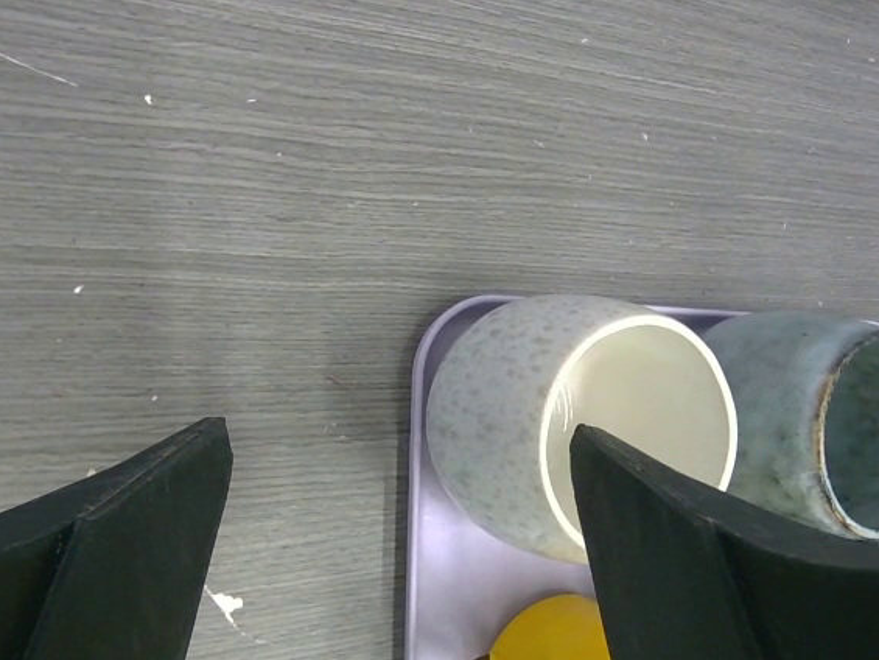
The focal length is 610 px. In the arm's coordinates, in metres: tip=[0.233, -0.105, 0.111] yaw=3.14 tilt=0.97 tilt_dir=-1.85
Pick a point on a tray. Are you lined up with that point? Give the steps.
Tray: pixel (472, 582)
Going straight down, the gripper lands at: (310, 413)
Error right in the picture ~ 0.072 m
Error up in the picture ~ -0.073 m
Picture right, in the arm's axes = (cos(yaw), sin(yaw)) = (cos(3.14), sin(3.14)) = (-1.000, 0.002)
Picture up, in the arm's axes = (-sin(yaw), cos(yaw)) = (-0.002, -1.000)
Move = error right * picture right + error up * picture up = 0.072 * (-1.000, 0.002) + (-0.073) * (-0.002, -1.000) = (-0.072, 0.073) m
New position = tip + move = (0.233, -0.105) + (-0.072, 0.073) = (0.161, -0.032) m
Distance to move = sqrt((-0.072)**2 + 0.073**2) = 0.103 m
Lined up (within 0.02 m)? 0.103 >= 0.02, so no
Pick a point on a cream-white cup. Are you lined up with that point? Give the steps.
Cream-white cup: pixel (548, 365)
Going straight down, the gripper lands at: (310, 413)
Error right in the picture ~ 0.052 m
Error up in the picture ~ 0.018 m
Picture right, in the arm's axes = (cos(yaw), sin(yaw)) = (cos(3.14), sin(3.14)) = (-1.000, 0.002)
Picture up, in the arm's axes = (-sin(yaw), cos(yaw)) = (-0.002, -1.000)
Move = error right * picture right + error up * picture up = 0.052 * (-1.000, 0.002) + 0.018 * (-0.002, -1.000) = (-0.052, -0.018) m
New position = tip + move = (0.233, -0.105) + (-0.052, -0.018) = (0.181, -0.123) m
Distance to move = sqrt((-0.052)**2 + (-0.018)**2) = 0.055 m
Lined up (within 0.02 m)? 0.055 >= 0.02, so no
